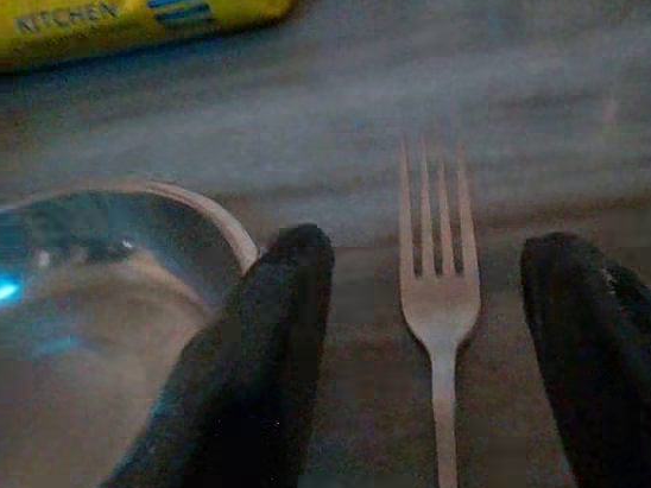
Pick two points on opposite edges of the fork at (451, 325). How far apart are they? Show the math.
True span ≈ 1.6 cm
Edges: (409, 327), (474, 324)
Span in pixels = √((474 - 409)² + (327 - 324)²) = 65 px
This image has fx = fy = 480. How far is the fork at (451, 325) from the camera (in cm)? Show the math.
Distance = focal length · true span / span in pixels = 480 · 1.6 / 65 = 11.8 cm
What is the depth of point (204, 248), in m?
0.142
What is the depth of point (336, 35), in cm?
25.7
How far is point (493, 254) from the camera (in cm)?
13.8
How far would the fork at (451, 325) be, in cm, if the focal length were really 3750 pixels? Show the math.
Distance = focal length · true span / span in pixels = 3750 · 1.6 / 65 = 92.3 cm
